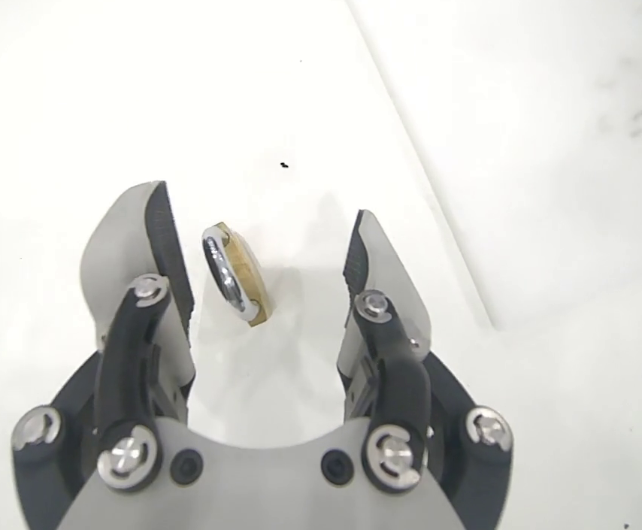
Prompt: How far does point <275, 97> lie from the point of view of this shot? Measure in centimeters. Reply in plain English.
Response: The distance between the lens and point <275, 97> is 18.1 cm.

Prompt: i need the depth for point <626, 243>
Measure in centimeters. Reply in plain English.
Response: The picture puts point <626, 243> at a depth of 19.0 cm.

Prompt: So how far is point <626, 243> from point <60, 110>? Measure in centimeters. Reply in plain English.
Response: The 3D distance between point <626, 243> and point <60, 110> comes to 30.6 cm.

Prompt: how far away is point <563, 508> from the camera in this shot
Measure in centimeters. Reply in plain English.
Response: Point <563, 508> appears at a camera distance of 18.8 cm.

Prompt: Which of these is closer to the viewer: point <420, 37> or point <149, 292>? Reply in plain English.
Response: Checking point <420, 37> against point <149, 292>, the one with less depth is point <149, 292>.

